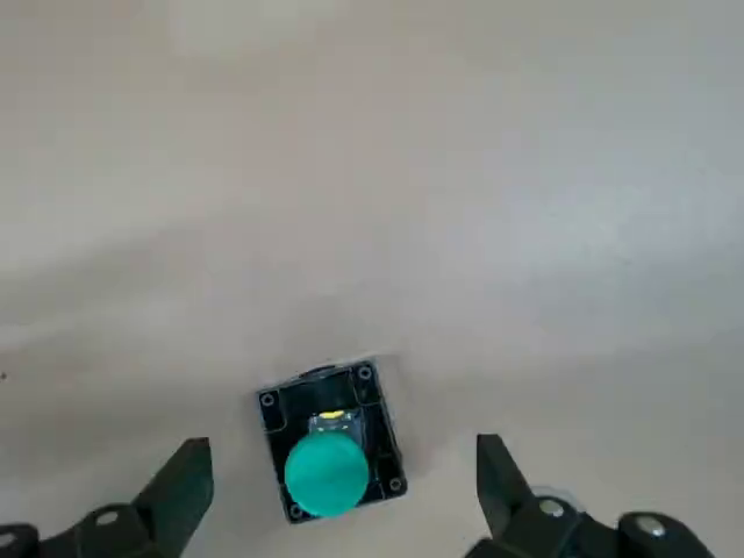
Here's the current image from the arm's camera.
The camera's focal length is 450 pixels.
From the wrist camera, does the green button show up left or right of the gripper?
left
Which way in the onboard image, up or down, gets the tool pointing at the green button?
down
